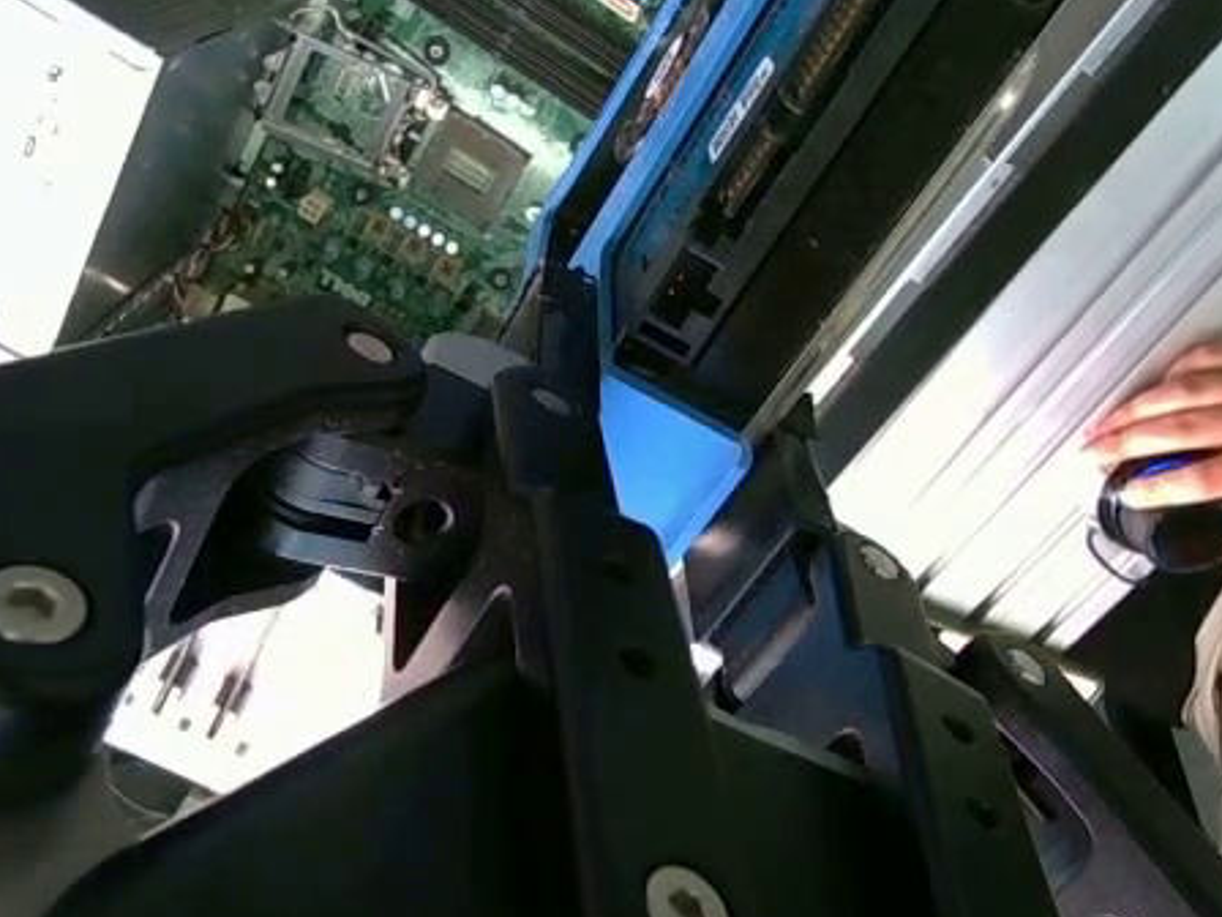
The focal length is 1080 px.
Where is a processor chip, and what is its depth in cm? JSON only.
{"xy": [473, 170], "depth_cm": 48.7}
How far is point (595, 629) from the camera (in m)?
0.083
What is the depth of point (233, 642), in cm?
65.1
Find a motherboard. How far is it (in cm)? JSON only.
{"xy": [448, 72], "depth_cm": 46.6}
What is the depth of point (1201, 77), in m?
0.460
